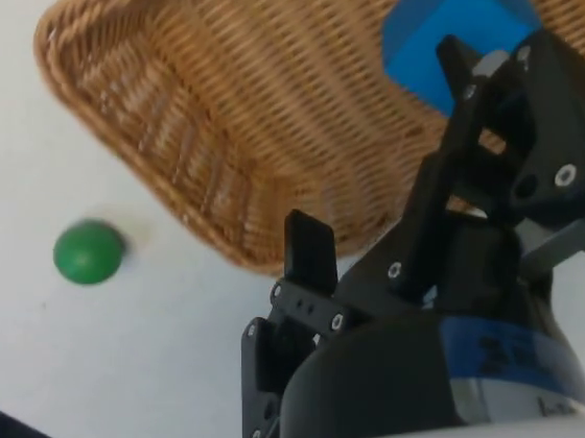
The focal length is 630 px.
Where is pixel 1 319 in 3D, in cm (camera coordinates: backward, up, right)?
(-53.6, -8.4, -24.2)

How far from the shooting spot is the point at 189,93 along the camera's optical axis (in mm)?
352

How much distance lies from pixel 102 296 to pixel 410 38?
1.110 feet

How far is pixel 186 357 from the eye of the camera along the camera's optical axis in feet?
1.78

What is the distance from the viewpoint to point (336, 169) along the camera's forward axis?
378mm

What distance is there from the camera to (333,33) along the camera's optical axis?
323mm

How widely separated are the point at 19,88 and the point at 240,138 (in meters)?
0.14

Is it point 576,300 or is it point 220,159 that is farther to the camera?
point 576,300

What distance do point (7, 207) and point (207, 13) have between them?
22.1cm

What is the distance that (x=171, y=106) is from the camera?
345 mm

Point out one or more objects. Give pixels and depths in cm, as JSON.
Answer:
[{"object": "wicker basket", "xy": [228, 124], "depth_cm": 36.4}, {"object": "green ball", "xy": [89, 253], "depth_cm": 42.2}, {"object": "blue cube", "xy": [454, 30], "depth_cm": 25.5}]

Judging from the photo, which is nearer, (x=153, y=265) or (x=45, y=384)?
(x=153, y=265)

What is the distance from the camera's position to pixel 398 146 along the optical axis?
14.06 inches

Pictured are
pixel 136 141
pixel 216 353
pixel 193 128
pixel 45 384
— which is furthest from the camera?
pixel 45 384

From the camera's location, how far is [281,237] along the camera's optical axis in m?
0.38

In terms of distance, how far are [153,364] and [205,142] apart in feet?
0.88

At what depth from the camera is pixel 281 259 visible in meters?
0.38

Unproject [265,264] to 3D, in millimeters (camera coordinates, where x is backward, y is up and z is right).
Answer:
(-375, -27, -16)
